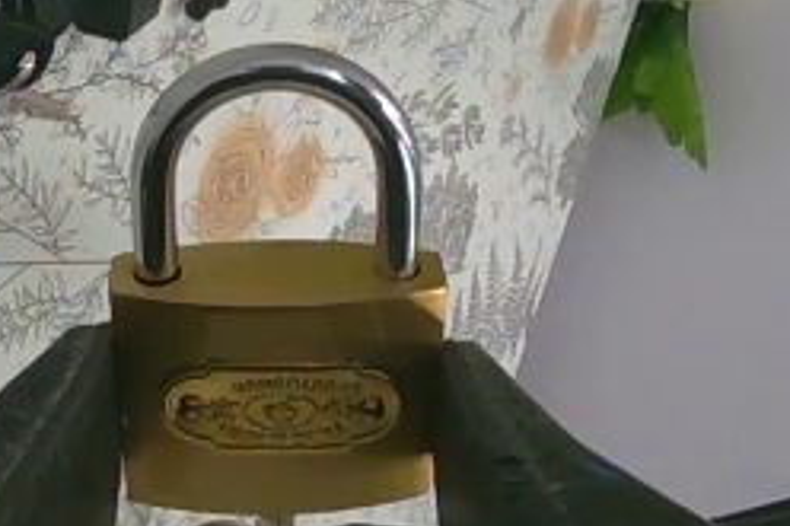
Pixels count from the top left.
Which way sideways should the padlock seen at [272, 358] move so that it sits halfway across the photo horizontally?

Right.

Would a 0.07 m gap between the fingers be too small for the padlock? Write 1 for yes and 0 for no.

0

